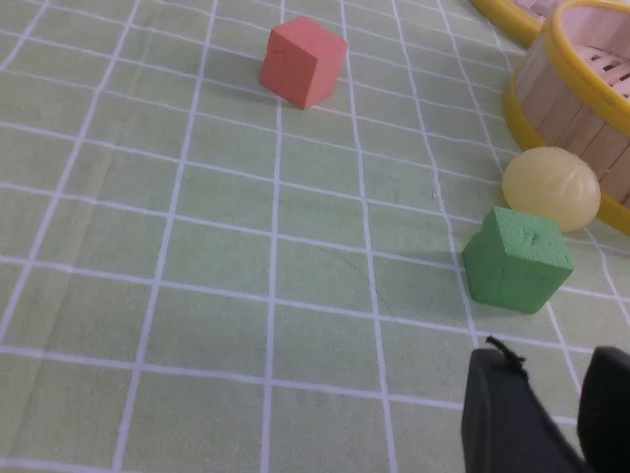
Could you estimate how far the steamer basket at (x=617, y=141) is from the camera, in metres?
0.342 m.

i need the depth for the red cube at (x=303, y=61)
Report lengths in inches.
13.1 in.

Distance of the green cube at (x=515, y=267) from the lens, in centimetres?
26.7 cm.

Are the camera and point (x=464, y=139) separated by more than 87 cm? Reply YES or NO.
NO.

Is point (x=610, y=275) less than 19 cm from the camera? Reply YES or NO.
NO.

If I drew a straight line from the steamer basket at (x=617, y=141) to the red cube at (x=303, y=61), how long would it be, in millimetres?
186 mm.

